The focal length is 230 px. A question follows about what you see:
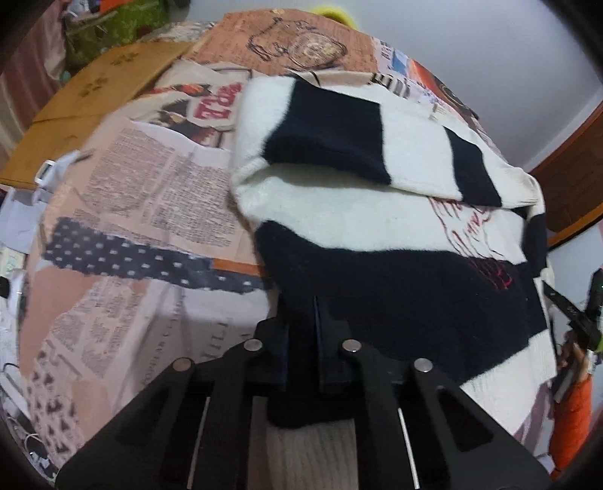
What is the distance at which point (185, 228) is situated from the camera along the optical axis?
14.7 cm

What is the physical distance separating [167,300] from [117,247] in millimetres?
61

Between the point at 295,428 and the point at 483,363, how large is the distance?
123mm

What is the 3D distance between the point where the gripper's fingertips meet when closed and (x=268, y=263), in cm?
3.0

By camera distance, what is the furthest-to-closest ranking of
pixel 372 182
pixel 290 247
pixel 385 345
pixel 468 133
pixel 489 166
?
pixel 468 133, pixel 489 166, pixel 372 182, pixel 290 247, pixel 385 345

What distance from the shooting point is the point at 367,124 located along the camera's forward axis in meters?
0.199

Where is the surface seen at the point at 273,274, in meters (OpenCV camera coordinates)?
(-0.016, 0.017, 0.128)

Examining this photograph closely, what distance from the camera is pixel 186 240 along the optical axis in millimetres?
144

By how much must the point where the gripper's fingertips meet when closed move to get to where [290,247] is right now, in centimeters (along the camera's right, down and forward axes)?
(-0.7, -3.3, 0.7)

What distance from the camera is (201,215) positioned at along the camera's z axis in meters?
0.154

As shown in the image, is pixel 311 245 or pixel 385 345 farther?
pixel 311 245

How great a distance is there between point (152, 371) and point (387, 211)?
19.0 cm

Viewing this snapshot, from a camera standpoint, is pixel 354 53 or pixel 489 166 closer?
pixel 489 166

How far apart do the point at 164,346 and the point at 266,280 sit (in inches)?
2.88

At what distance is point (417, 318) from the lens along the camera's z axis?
4.69 inches

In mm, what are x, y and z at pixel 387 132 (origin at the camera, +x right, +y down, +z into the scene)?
(87, -112, 204)

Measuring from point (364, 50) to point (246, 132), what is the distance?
532mm

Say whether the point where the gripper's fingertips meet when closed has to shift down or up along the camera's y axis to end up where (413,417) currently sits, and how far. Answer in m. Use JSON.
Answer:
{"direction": "down", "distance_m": 0.021}

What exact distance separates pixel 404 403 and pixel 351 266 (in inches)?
3.44

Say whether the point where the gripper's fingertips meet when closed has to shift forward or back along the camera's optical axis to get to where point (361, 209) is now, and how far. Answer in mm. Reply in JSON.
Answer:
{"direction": "forward", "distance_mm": 34}

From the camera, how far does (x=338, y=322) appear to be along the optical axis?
91 millimetres

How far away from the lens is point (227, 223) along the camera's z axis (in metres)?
0.155

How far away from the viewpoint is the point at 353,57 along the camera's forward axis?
1.226 feet

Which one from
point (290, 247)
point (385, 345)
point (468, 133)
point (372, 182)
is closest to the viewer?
point (385, 345)

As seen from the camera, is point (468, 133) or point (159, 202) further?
point (468, 133)

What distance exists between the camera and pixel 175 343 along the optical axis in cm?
10.5

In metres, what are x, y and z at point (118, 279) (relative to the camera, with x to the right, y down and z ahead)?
(-0.125, 0.024, 0.120)
